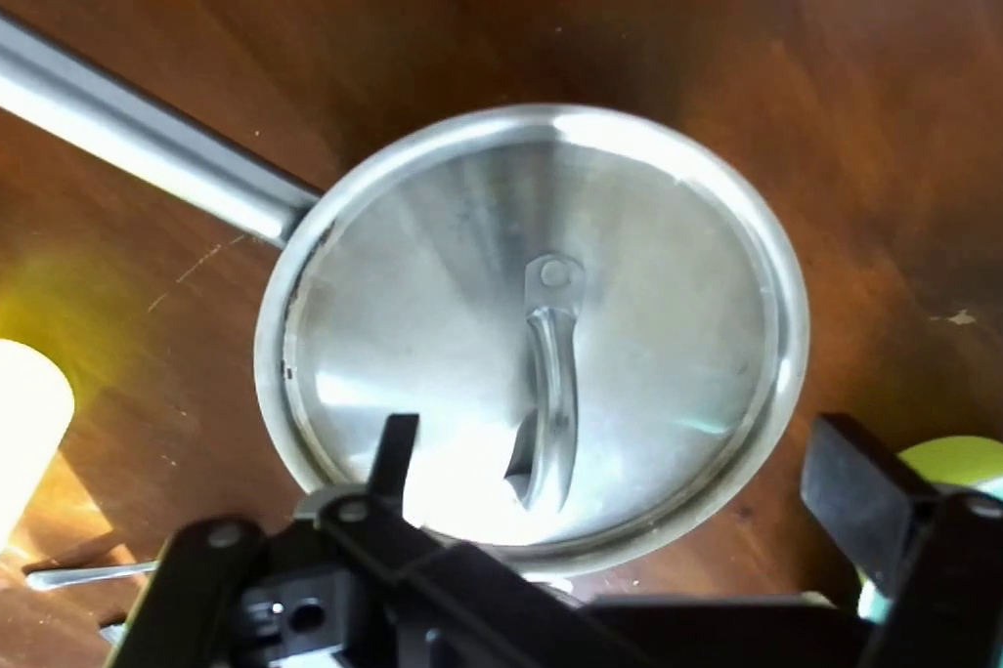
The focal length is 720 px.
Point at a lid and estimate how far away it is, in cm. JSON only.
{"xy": [522, 188], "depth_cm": 21.7}
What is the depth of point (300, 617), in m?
0.114
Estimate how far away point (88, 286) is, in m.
0.322
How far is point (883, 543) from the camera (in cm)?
13.0
